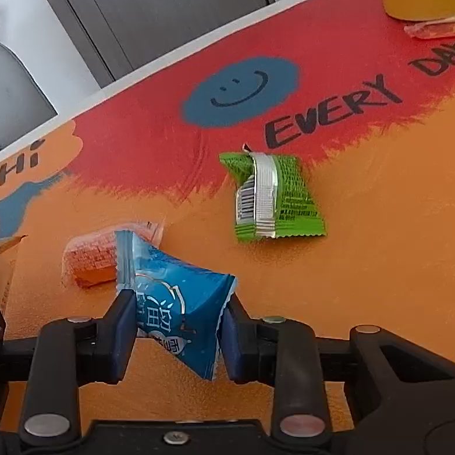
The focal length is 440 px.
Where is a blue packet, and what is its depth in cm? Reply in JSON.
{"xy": [181, 299], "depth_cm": 12.9}
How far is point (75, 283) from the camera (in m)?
0.250
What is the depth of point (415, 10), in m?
0.286
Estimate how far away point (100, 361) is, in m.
0.095
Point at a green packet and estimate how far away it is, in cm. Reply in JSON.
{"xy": [274, 204], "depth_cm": 19.9}
